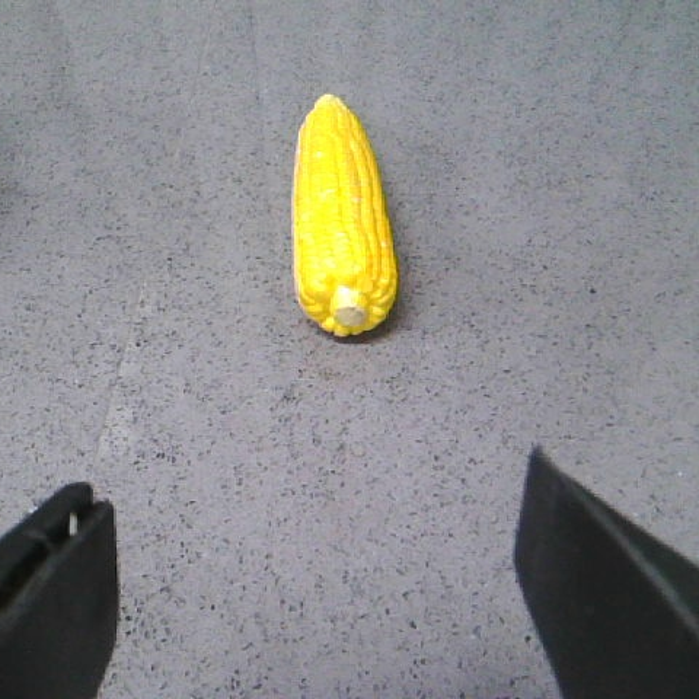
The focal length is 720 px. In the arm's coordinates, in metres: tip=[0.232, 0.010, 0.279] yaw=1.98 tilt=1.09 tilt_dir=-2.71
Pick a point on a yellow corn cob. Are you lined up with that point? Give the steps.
Yellow corn cob: pixel (342, 243)
Spot straight below the gripper: below the image
Offset right in the image ≈ 0.010 m
Offset up in the image ≈ 0.203 m
Image right, in the arm's axes = (cos(yaw), sin(yaw)) = (cos(1.98), sin(1.98)) = (-0.398, 0.917)
Image up, in the arm's axes = (-sin(yaw), cos(yaw)) = (-0.917, -0.398)
Move = offset right · image right + offset up · image up = 0.010 · (-0.398, 0.917) + 0.203 · (-0.917, -0.398) = (-0.190, -0.072) m
Target = tip + move = (0.232, 0.010) + (-0.190, -0.072) = (0.042, -0.062) m
Distance to move = √((-0.190)² + (-0.072)²) = 0.203 m
Lined up (within 0.02 m)? 0.203 ≥ 0.02, so no
